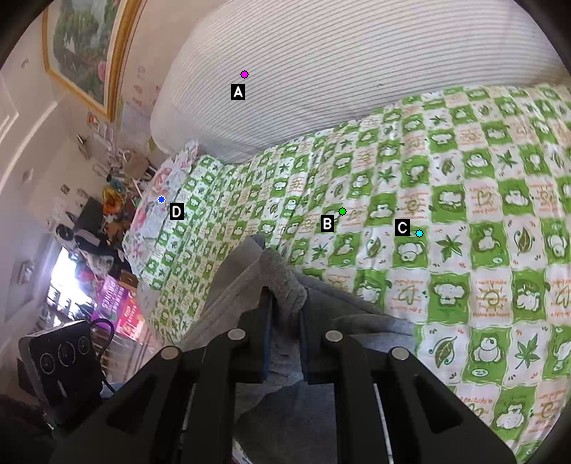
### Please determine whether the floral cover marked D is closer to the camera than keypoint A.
no

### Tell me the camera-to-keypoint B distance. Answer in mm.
278

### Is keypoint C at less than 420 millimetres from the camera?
yes

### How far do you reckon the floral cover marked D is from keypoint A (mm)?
425

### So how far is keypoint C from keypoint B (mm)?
115

